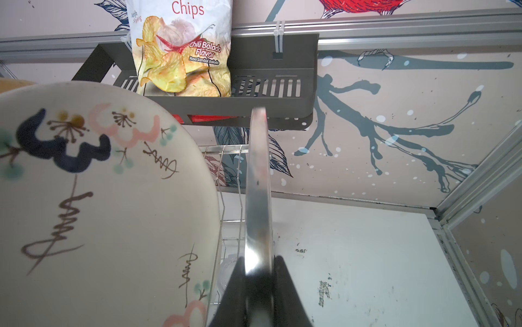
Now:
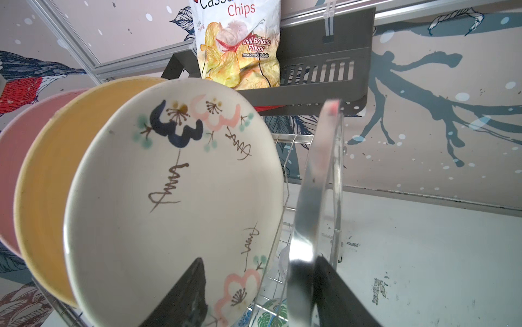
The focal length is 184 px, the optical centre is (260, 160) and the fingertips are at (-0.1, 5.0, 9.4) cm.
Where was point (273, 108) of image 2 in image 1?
[221, 119]
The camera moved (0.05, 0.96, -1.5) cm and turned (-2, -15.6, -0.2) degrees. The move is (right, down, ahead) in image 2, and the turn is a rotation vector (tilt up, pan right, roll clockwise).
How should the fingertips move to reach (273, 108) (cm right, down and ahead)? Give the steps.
Match in image 1: (221, 119)
Lens distortion: small
With the camera's turn undone = (221, 119) rotated by (2, 15.6, 0.2) degrees = (272, 113)
Parallax in y = 113 − 108 = 5 px, too small to triangulate
Depth ≈ 30.4 cm
Right of the camera ≈ 2.2 cm
Down from the camera ≈ -8.1 cm
Offset = (right, down, depth) − fingertips = (2.2, -8.1, 30.4) − (-0.1, 5.0, 9.4) = (2.3, -13.1, 21.0) cm
Between the fingers? no
